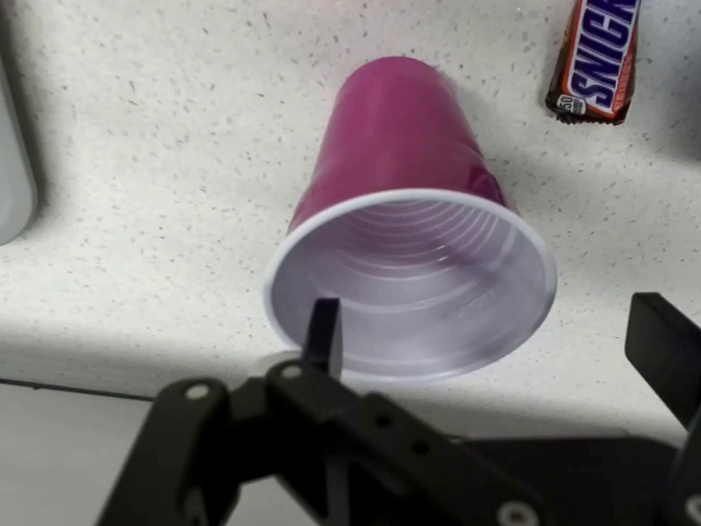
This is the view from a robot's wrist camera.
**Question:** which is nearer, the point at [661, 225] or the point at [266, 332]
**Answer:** point at [661, 225]

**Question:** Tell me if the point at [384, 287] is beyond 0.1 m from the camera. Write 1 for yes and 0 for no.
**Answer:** 1

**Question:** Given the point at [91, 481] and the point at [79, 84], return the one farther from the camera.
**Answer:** point at [91, 481]

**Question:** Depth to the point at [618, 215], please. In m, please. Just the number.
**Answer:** 0.293

